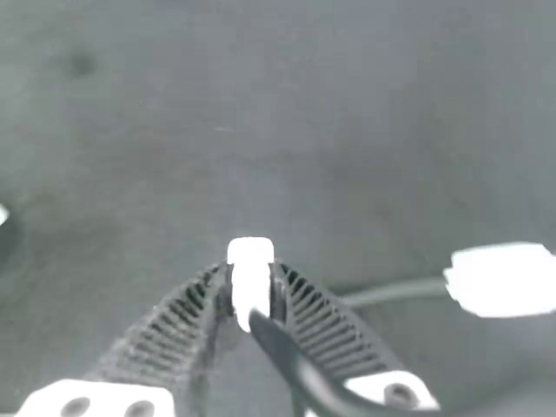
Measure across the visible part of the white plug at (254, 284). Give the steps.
Actual span ≈ 1.1 cm
Edges: (232, 284), (269, 284)
Span in pixels = 269 − 232 = 37 px
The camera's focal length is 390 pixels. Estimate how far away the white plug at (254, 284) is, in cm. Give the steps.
Depth = focal length × actual span ÷ span in pixels = 390 × 1.1 ÷ 37 = 11.6 cm
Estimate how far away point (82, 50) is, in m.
0.202
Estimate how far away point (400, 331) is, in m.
0.224
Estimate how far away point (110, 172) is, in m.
0.205
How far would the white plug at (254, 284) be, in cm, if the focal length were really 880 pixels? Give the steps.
Depth = focal length × actual span ÷ span in pixels = 880 × 1.1 ÷ 37 = 26.2 cm
